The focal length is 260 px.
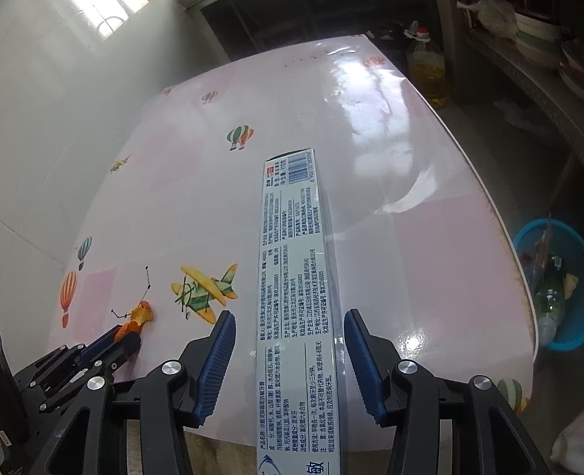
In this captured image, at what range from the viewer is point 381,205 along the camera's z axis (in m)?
0.181

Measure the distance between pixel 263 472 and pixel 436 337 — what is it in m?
0.111

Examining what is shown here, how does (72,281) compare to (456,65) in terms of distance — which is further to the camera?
(456,65)

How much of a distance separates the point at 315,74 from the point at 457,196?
290mm

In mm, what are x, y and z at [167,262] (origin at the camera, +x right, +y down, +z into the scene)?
(-120, 23, 232)

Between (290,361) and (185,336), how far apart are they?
0.396 feet

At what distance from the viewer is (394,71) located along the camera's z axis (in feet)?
0.911

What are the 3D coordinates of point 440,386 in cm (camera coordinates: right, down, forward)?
(4.8, 4.7, 6.4)

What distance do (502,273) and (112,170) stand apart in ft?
2.062

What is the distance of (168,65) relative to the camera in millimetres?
706

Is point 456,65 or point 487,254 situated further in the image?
point 456,65

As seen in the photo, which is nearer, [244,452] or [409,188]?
[244,452]

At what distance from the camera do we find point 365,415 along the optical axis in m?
0.114

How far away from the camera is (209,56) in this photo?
96.2 centimetres

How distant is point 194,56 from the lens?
0.849 metres

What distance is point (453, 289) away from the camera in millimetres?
132

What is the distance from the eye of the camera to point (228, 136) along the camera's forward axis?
316 millimetres

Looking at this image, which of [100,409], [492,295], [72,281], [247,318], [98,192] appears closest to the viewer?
[100,409]

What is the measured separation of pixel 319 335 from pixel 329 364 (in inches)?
0.51

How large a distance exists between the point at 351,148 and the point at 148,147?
0.385m

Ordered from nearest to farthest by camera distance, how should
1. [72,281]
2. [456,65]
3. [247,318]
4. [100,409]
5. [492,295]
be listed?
[100,409] → [492,295] → [247,318] → [72,281] → [456,65]

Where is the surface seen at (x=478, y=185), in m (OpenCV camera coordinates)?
(0.142, -0.042, 0.160)

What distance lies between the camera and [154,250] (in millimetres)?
250
